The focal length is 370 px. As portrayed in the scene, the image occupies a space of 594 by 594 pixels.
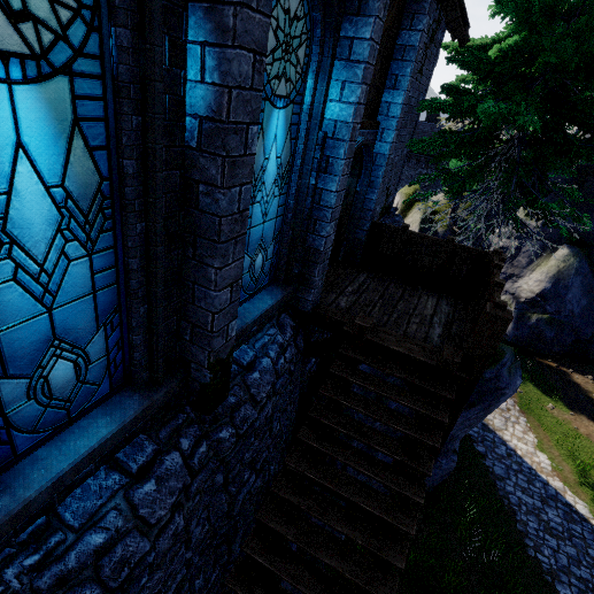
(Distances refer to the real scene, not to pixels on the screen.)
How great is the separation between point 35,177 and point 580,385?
25723mm

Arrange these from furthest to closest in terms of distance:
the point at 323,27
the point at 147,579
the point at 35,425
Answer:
the point at 323,27, the point at 147,579, the point at 35,425

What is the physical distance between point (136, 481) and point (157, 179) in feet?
9.48

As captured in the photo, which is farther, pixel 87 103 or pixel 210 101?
pixel 210 101

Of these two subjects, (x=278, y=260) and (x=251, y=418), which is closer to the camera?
(x=251, y=418)

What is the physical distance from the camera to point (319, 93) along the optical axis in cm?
482

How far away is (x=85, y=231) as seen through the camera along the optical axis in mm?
2487

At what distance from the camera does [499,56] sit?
9.49 m

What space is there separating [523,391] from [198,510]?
19626 millimetres

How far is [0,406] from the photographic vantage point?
2333 millimetres

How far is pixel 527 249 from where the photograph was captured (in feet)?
80.4

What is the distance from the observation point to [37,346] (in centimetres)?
244

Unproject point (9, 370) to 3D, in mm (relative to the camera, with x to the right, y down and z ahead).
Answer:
(-1909, 487, 2310)

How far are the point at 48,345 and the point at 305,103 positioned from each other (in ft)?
13.5

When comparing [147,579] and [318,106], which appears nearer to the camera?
[147,579]

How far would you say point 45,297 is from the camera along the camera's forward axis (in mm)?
2371

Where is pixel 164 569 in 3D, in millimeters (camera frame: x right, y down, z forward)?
(-1449, 2963, 3887)

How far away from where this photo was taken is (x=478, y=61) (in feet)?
31.8

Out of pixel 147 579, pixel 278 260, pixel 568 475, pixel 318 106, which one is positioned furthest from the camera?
pixel 568 475

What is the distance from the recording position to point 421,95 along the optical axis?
11226 mm

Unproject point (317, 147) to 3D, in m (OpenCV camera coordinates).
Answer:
(0.28, -2.17, 5.40)

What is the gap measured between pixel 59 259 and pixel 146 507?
255 centimetres

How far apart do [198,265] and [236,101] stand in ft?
4.72
